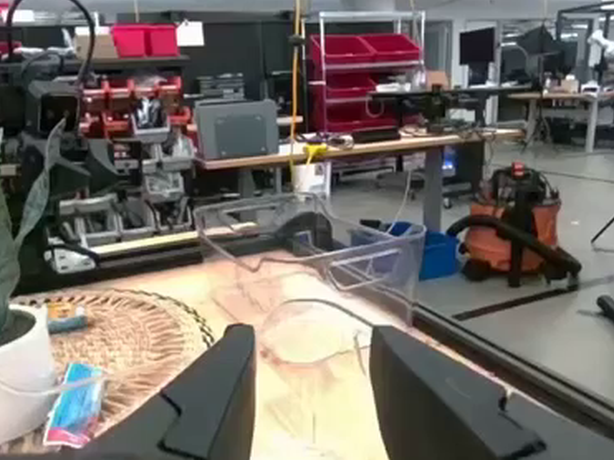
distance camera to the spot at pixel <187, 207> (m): 2.45
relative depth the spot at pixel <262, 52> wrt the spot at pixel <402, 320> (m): 4.09
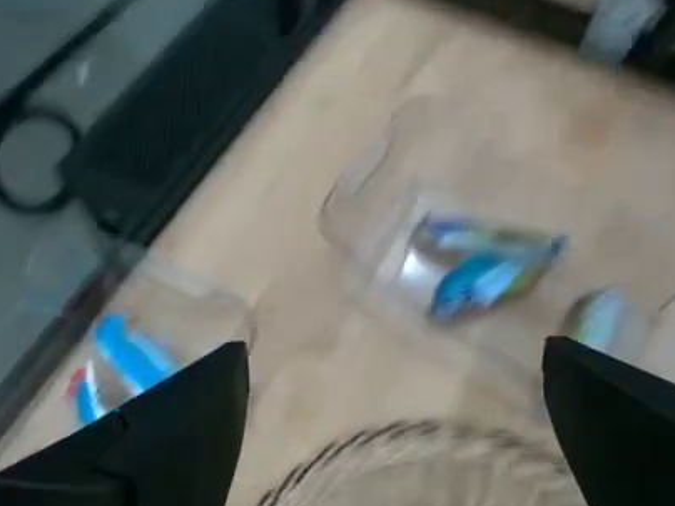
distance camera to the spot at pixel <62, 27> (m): 1.85
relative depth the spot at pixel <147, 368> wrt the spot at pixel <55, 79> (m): -1.31
